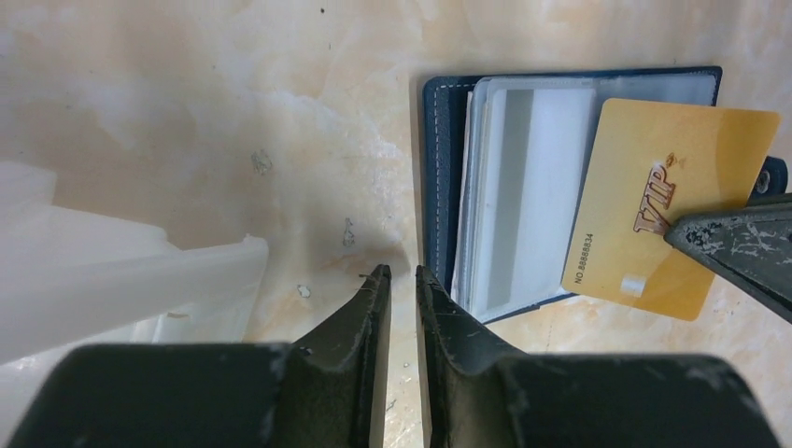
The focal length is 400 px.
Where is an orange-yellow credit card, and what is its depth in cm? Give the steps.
Position in the image: (677, 153)
Opposite edges: (642, 309), (693, 105)
Span in pixels = sqrt((693 - 642)^2 + (309 - 105)^2) = 210 px
Real span ≈ 8.3 cm
Distance = focal length * real span / span in pixels = 400 * 8.3 / 210 = 15.8 cm
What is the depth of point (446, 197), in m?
0.15
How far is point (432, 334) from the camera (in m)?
0.09
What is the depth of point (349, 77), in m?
0.13
